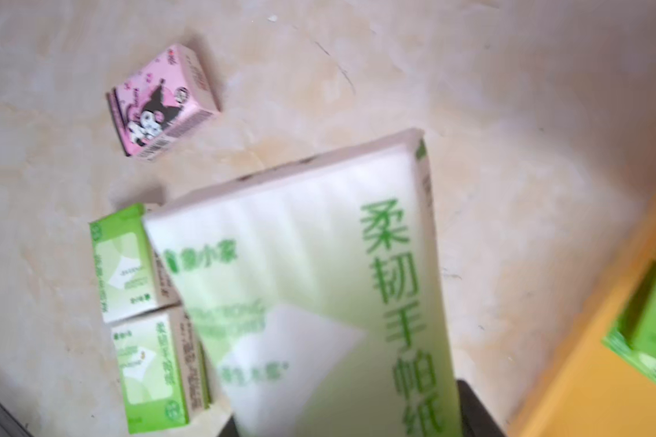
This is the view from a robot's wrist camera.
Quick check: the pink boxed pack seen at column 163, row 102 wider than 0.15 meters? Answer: no
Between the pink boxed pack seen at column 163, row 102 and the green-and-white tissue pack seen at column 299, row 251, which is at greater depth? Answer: the pink boxed pack
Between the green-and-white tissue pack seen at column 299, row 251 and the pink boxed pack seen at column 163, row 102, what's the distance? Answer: 0.271 meters
